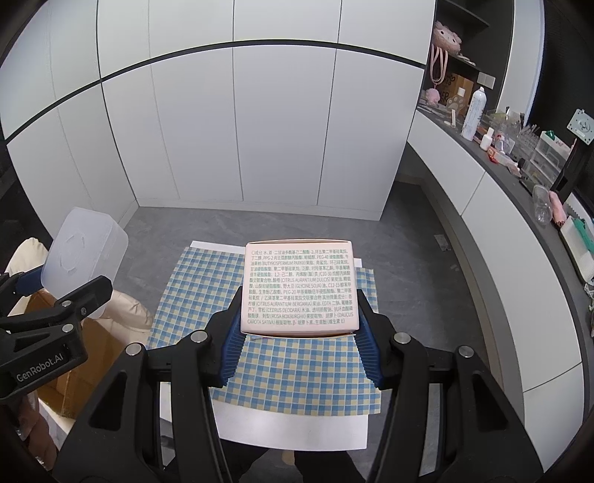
- point (198,114) vs the blue-and-yellow checked cloth at (293,375) nearer camera: blue-and-yellow checked cloth at (293,375)
- closer to camera (point (240,363) vs point (352,235)): point (240,363)
- nearer of point (234,413) and point (275,272): point (275,272)
- the blue-and-yellow checked cloth at (293,375) / point (275,272) distance (mm): 459
- depth of point (483,311) (mm): 954
- point (353,213) camera distance (mm): 1459
